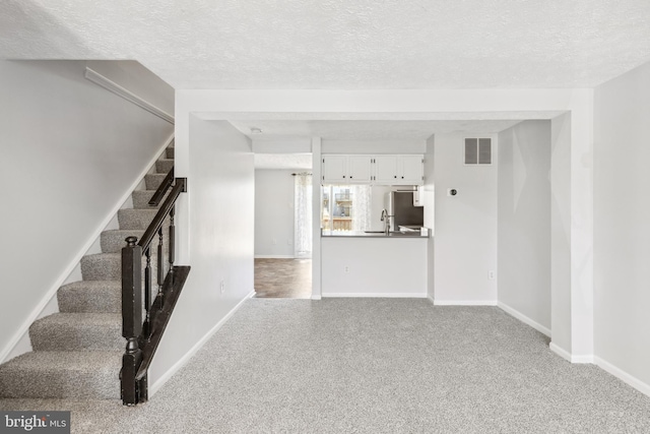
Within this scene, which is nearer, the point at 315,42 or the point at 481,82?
the point at 315,42

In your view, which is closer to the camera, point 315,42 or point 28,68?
point 315,42

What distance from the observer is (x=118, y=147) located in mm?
3533

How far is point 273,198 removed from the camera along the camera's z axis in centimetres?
913

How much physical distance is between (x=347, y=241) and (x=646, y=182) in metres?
3.45

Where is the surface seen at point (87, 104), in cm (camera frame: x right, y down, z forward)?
(-210, -100, 312)

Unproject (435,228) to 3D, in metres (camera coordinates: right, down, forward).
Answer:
(1.51, 0.15, 4.83)

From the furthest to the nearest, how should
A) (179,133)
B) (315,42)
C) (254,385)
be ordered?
(179,133), (254,385), (315,42)

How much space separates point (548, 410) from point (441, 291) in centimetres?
261

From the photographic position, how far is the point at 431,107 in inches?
115

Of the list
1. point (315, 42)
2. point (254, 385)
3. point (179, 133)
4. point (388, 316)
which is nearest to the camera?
point (315, 42)

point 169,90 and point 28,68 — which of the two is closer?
point 28,68

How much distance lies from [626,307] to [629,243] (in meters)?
0.47

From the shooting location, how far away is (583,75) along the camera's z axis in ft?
8.56

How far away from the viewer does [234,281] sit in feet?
14.3

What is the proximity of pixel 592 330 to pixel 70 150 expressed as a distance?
179 inches

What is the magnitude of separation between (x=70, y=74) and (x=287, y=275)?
15.8 feet

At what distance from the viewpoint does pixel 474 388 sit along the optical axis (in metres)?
2.49

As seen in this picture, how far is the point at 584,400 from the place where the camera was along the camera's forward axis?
233 cm

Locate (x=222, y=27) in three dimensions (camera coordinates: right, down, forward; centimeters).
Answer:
(-56, -104, 194)

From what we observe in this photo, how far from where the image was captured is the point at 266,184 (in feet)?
30.0

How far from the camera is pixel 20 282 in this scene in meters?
2.48

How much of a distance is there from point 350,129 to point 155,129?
7.82 feet
